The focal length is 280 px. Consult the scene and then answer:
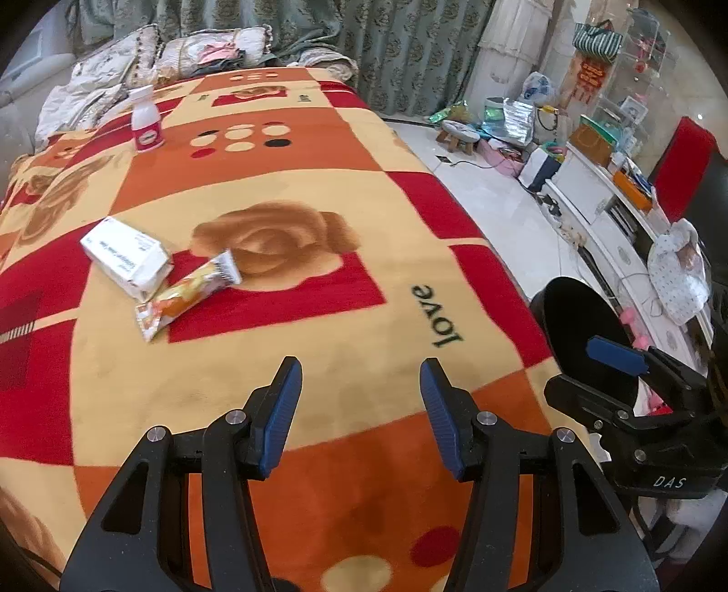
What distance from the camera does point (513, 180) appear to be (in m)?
1.557

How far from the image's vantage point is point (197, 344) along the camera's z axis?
16.1cm

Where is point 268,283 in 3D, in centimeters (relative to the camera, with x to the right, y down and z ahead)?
(-6.7, -1.0, 19.8)

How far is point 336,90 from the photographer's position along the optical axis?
526 mm

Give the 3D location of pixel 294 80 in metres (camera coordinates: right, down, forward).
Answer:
(-0.174, -0.568, 0.559)

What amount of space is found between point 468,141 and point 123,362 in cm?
194.4

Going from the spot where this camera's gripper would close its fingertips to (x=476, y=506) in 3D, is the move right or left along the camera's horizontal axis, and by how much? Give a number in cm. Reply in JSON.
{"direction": "right", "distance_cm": 2.7}

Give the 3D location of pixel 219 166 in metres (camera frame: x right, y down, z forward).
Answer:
(-0.167, -0.155, 0.276)

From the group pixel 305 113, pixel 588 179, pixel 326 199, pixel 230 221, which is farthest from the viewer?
pixel 588 179

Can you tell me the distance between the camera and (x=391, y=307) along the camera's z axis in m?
0.203

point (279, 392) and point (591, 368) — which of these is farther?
point (591, 368)

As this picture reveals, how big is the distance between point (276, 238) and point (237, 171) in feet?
0.414

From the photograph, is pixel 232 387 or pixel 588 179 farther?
pixel 588 179

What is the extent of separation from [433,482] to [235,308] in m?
0.171

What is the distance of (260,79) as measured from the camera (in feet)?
1.817

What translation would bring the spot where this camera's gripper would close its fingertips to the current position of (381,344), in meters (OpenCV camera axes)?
(0.015, -0.004, 0.054)

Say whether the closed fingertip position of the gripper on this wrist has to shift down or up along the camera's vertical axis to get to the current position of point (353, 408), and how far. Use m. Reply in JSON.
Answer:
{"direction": "down", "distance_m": 0.030}

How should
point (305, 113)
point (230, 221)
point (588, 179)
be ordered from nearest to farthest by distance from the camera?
point (230, 221)
point (305, 113)
point (588, 179)

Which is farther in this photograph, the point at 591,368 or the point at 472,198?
the point at 472,198

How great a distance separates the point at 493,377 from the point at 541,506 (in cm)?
13.7

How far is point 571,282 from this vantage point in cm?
29.3

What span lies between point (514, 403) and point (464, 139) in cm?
182.2

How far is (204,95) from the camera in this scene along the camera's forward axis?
46.0 cm

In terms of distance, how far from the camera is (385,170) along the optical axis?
317 mm

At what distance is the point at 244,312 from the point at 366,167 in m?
0.229

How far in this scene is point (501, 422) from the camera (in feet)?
0.240

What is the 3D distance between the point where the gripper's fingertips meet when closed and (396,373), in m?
0.052
